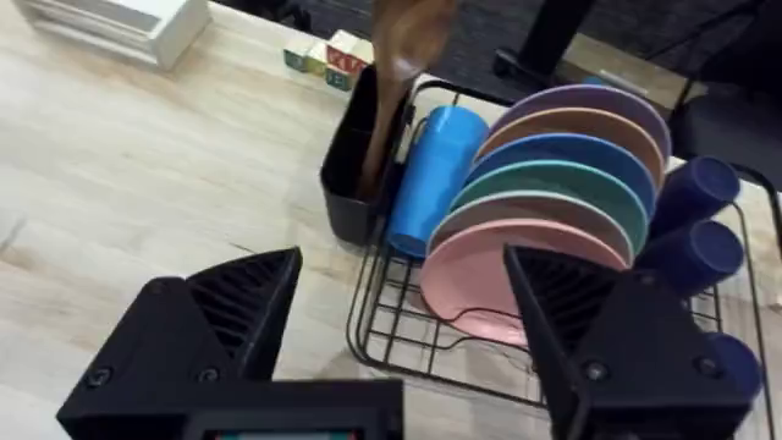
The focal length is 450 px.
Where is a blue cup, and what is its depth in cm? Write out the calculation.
Position in the image: (444, 150)
Endpoints: (396, 248), (466, 108)
Size in pixels = √((466 − 396)² + (248 − 108)²) = 157 px
Actual size ≈ 16.3 cm
Depth = focal length × actual size ÷ size in pixels = 450 × 16.3 ÷ 157 = 46.7 cm
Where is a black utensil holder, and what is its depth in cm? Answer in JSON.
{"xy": [354, 213], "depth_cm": 37.8}
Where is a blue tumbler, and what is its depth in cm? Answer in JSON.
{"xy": [701, 188], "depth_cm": 42.6}
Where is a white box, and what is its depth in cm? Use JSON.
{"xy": [144, 29], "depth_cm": 53.5}
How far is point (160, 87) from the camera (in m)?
0.544
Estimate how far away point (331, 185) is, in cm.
40.9
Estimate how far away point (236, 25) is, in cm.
60.6
